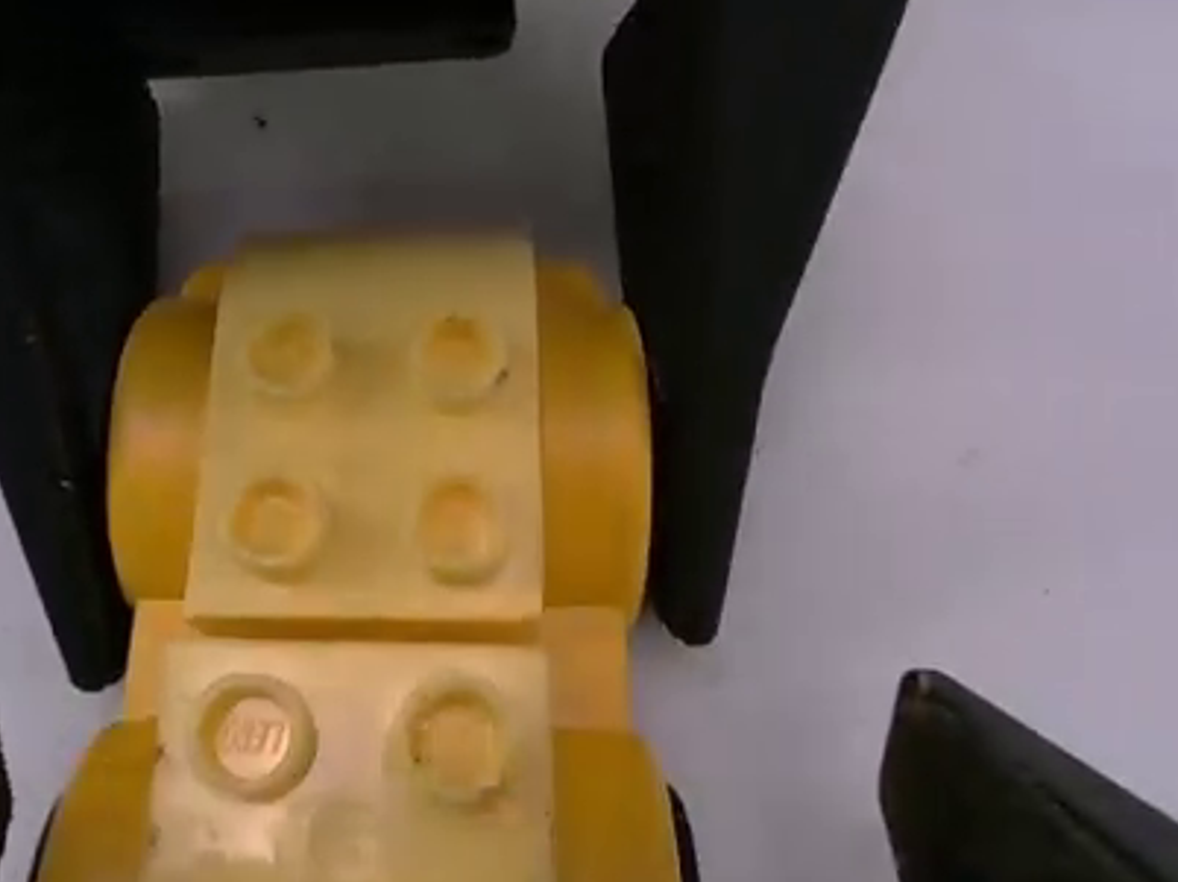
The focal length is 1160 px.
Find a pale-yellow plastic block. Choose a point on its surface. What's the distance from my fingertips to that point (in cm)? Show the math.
Where the fingertips would meet: at (439, 742), depth ≈ 9.5 cm
Pale-yellow plastic block: at (373, 499), depth ≈ 10.4 cm
Forward = object depth − fingertip depth = 10.4 − 9.5 = 0.9 cm
Right of the fingertips ≈ -0.6 cm
Down from the fingertips ≈ -1.9 cm
Total distance = √(forward² + right² + down²) = √(0.9² + (-0.6)² + (-1.9)²) = 2.2 cm
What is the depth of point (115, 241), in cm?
13.2
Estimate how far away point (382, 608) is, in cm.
9.9
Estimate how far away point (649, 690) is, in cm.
13.4
